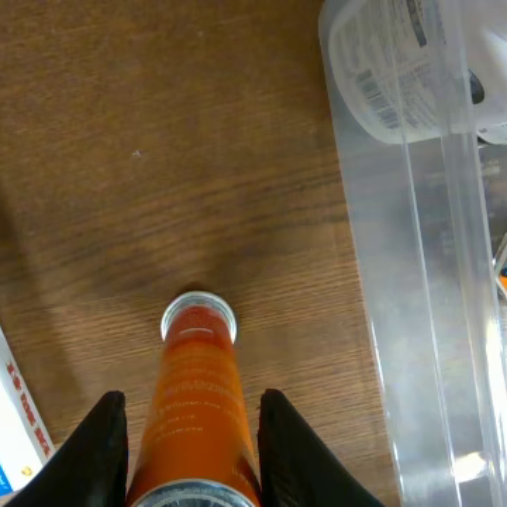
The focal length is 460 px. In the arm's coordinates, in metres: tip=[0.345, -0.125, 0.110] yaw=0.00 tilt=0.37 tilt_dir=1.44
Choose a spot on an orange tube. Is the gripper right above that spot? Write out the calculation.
Orange tube: at (195, 459)
Spot straight below the gripper: (194, 416)
Error right in the image ~ 0.000 m
Error up in the image ~ -0.001 m
Image right, in the arm's axes = (cos(yaw), sin(yaw)) = (cos(0.00), sin(0.00)) = (1.000, 0.000)
Image up, in the arm's axes = (-sin(yaw), cos(yaw)) = (0.000, 1.000)
Move = error right * image right + error up * image up = 0.000 * (1.000, 0.000) + (-0.001) * (0.000, 1.000) = (0.000, -0.001) m
New position = tip + move = (0.345, -0.125) + (0.000, -0.001) = (0.345, -0.126) m
Distance to move = sqrt(0.000**2 + (-0.001)**2) = 0.001 m
Lined up (within 0.02 m)? 0.001 < 0.02, so yes
